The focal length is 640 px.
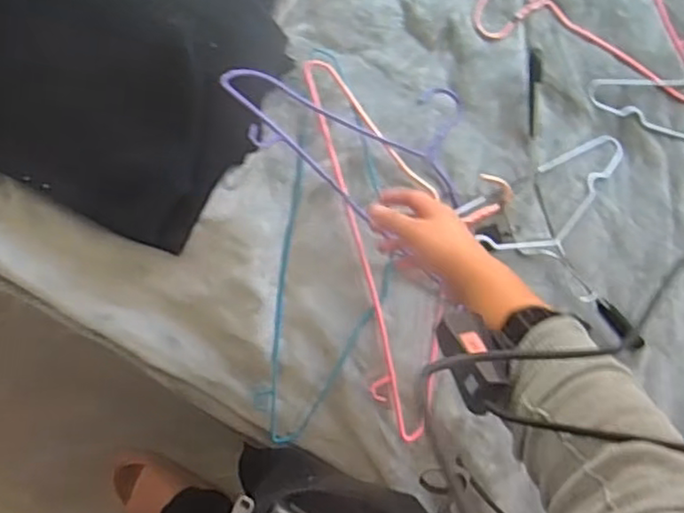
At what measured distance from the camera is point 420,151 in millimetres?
747

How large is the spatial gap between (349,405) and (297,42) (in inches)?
16.49

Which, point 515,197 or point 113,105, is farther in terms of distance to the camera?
point 515,197

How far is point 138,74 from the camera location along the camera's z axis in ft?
2.211

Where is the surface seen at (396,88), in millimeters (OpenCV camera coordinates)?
(67, -202, 748)

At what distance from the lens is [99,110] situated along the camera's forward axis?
0.681 m

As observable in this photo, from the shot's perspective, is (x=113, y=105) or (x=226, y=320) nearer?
(x=113, y=105)

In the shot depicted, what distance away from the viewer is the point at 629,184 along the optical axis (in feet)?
2.506

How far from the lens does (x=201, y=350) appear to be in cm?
77.6

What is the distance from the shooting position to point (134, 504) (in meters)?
1.196

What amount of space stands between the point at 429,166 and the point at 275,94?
195mm

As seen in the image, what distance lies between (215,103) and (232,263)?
177 mm

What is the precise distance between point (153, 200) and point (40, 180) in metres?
0.116

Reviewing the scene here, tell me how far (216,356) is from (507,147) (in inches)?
16.50

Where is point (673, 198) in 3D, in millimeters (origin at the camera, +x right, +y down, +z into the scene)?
(422, -75, 772)

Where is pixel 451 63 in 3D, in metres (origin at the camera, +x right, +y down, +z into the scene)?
(0.136, -0.238, 0.761)

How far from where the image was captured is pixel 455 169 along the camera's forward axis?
75.0 centimetres

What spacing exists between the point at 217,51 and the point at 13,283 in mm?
343

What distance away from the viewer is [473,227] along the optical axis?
751mm

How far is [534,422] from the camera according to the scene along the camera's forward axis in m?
0.397

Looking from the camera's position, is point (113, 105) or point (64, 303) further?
point (64, 303)
